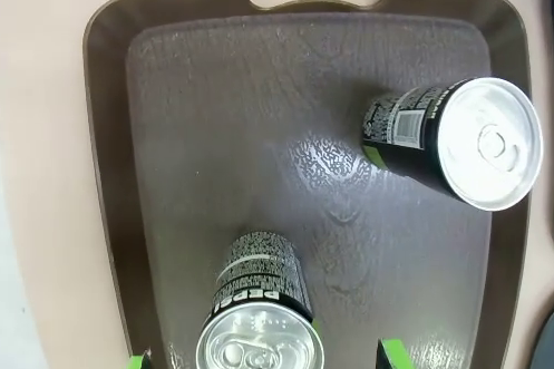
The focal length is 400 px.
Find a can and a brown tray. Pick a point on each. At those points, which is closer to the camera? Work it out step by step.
Can: pixel (260, 347), depth ≈ 15.6 cm
Brown tray: pixel (244, 100), depth ≈ 24.2 cm
Compare the depths: 15.6 < 24.2
Closer: can
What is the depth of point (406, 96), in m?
0.18
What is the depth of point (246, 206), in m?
0.26
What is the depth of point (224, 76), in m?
0.24
